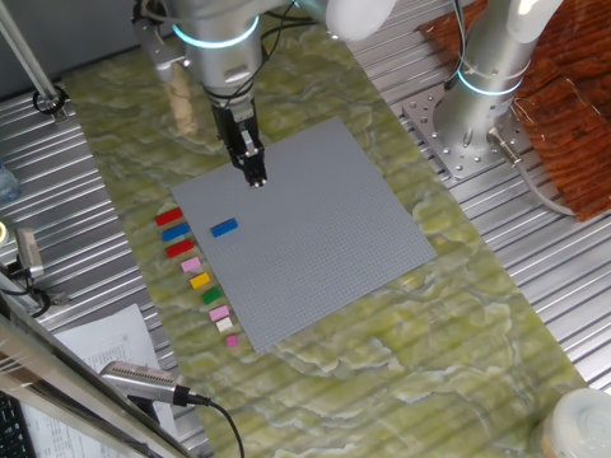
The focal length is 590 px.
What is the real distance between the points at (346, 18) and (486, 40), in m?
0.45
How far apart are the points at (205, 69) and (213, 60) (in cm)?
2.1
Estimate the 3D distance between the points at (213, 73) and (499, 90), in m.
0.57
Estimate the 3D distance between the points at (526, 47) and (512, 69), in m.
0.05
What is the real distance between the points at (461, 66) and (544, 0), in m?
0.22
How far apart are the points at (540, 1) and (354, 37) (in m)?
0.39
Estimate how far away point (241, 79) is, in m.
0.74
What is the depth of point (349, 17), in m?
0.62
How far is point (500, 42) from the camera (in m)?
0.98
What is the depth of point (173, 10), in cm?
66.2
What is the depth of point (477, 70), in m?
1.05
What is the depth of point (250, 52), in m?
0.72
